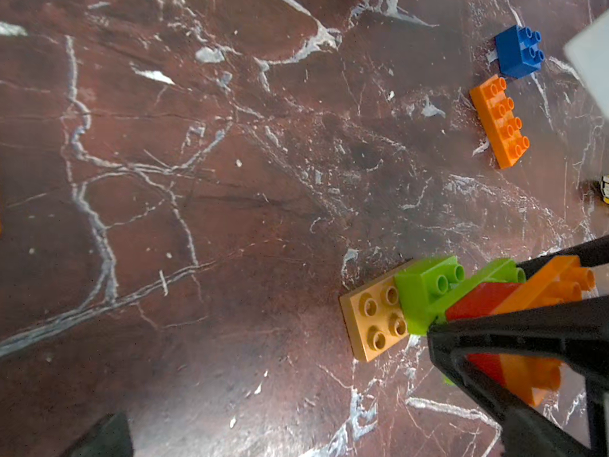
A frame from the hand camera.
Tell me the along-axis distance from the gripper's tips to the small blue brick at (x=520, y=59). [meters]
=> ~0.27 meters
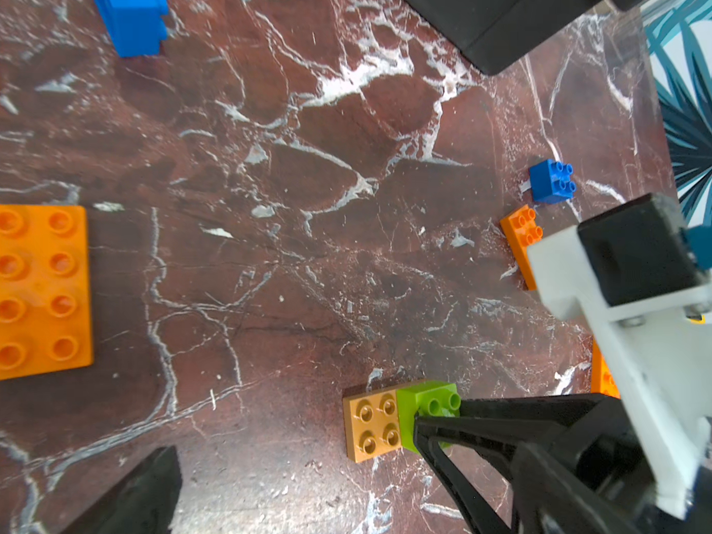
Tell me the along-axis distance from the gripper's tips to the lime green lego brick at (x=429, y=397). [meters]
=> ~0.08 meters
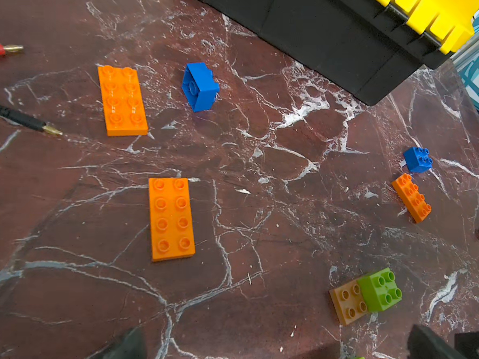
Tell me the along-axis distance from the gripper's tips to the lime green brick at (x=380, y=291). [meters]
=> ~0.13 meters
